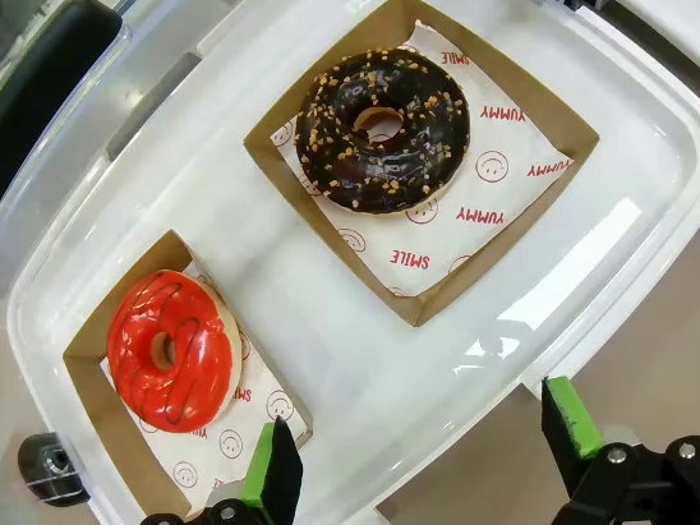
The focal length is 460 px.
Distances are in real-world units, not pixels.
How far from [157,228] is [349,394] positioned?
0.166m

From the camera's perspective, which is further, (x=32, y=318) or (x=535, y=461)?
(x=32, y=318)

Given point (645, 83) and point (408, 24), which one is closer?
point (645, 83)

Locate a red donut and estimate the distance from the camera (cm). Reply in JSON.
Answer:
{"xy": [171, 350], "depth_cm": 25.6}

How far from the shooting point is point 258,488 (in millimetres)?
98

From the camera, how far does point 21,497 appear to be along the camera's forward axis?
31.9 cm

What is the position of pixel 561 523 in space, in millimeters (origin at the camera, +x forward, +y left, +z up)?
(65, -36, -45)

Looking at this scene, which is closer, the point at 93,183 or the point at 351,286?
the point at 351,286

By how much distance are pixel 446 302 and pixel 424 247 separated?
3.3 cm

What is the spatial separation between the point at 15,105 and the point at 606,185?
256mm

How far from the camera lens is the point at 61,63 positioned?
75mm

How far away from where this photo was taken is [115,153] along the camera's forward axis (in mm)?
304

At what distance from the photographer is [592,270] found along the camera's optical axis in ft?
0.724

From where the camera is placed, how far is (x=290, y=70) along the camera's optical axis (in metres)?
0.283

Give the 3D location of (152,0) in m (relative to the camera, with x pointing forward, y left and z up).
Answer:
(0.079, 0.041, 0.053)

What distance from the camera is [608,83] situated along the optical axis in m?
0.220

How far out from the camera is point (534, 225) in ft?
0.760

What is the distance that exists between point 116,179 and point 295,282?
0.162 metres
